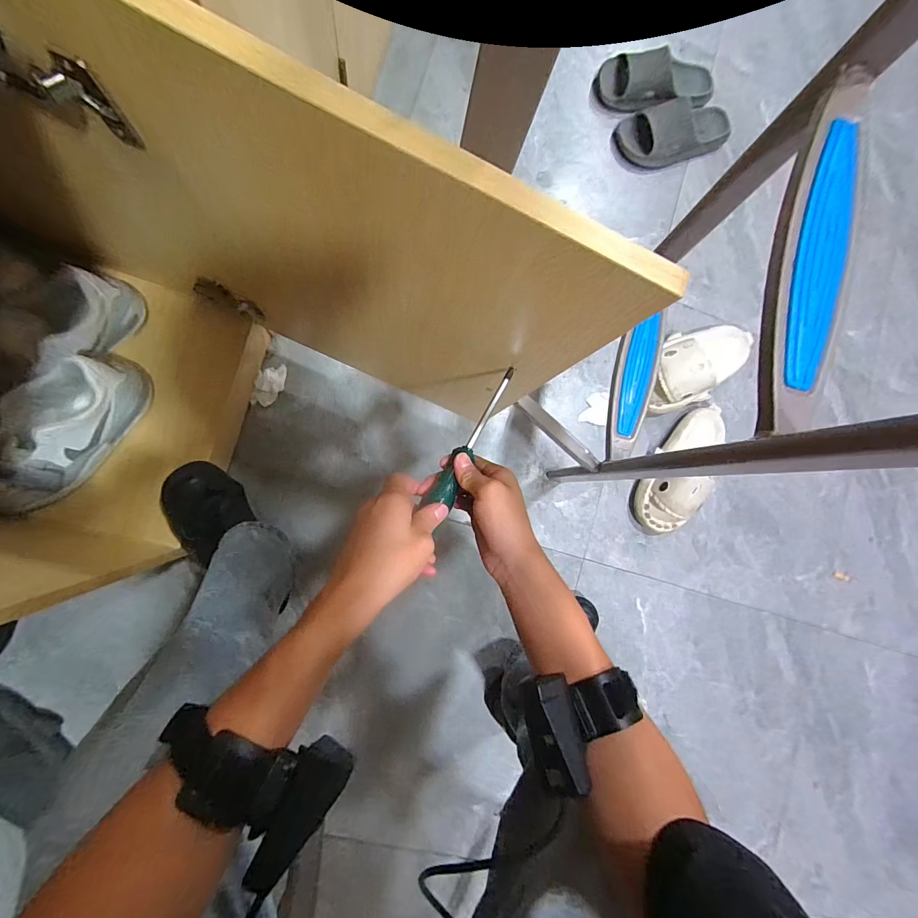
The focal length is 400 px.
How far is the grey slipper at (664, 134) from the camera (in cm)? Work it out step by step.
Edge pixels: (616, 151), (727, 115)
Actual size across the line of sight ≈ 25.4 cm
Size in pixels = √((727 - 616)² + (151 - 115)²) = 117 px
Depth = focal length · actual size / size in pixels = 400 · 25.4 / 117 = 86.8 cm
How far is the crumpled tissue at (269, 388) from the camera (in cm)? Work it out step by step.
Edge pixels: (273, 365), (265, 407)
Actual size across the line of sight ≈ 7.8 cm
Size in pixels = √((273 - 265)² + (407 - 365)²) = 43 px
Depth = focal length · actual size / size in pixels = 400 · 7.8 / 43 = 72.6 cm
